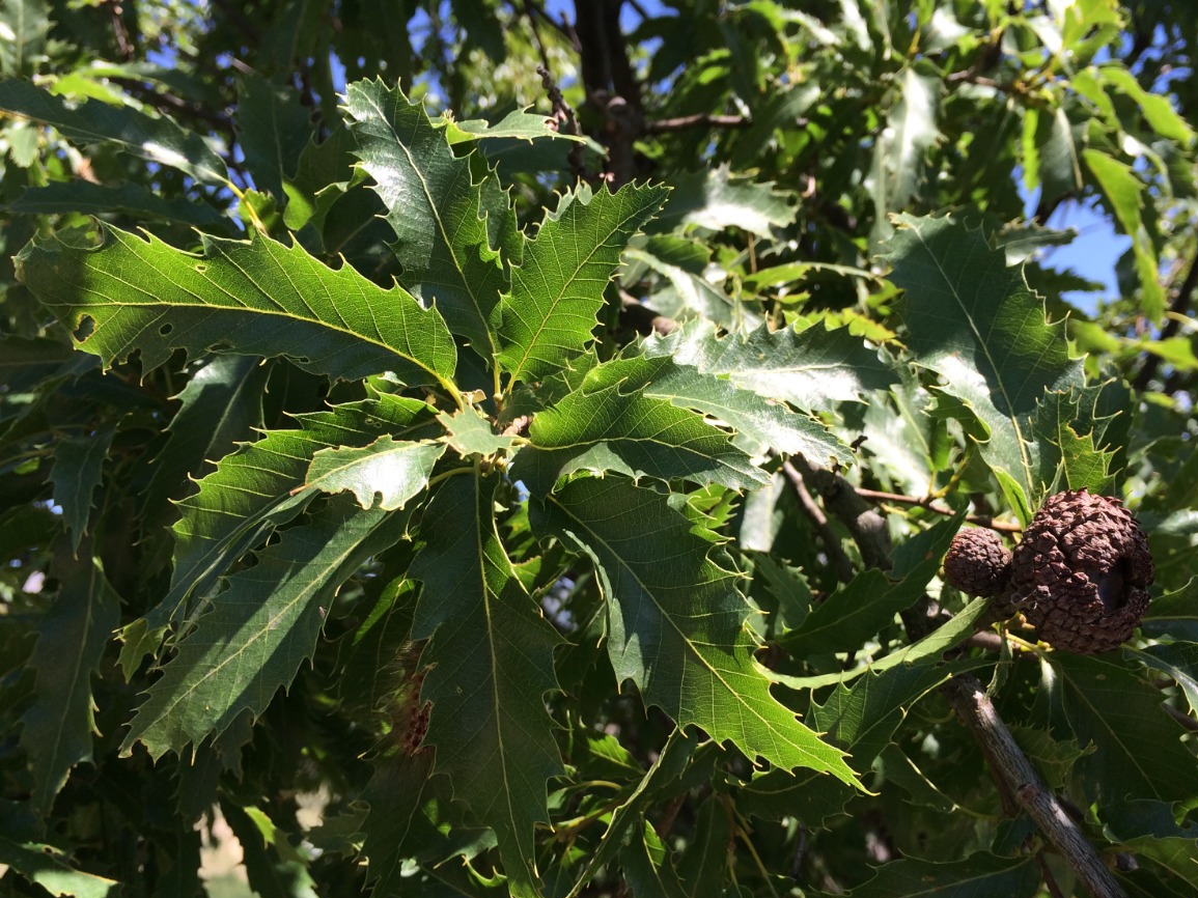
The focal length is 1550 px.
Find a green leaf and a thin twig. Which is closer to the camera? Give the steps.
Green leaf: at (489, 682), depth ≈ 23.3 cm
Thin twig: at (937, 508), depth ≈ 31.6 cm
Comparison: 23.3 < 31.6
Answer: green leaf
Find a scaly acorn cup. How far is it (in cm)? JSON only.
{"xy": [1082, 572], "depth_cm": 24.3}
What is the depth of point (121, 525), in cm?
32.9
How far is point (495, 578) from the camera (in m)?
0.24
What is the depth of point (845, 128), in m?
0.42
